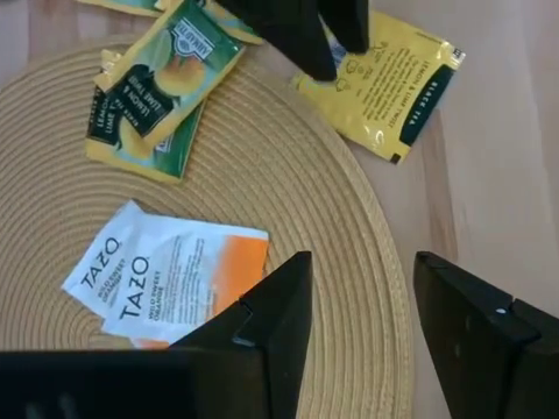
Left/right offset of the white sachet at <92, 281> with respect to the end effector (inches)? No need to be exact. 6 left
Looking at this photo, what's the depth of the yellow sachet at <379, 100> (inches)? No need to be exact. Leave out the unit. 8
The gripper must shift which way to line up with the yellow sachet at <379, 100>, left or right? right
